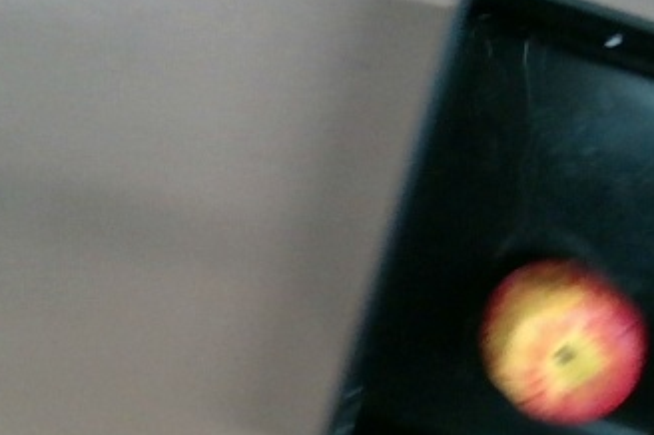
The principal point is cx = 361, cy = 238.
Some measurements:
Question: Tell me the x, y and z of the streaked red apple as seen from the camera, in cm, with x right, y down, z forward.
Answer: 8.9, 4.3, 34.3

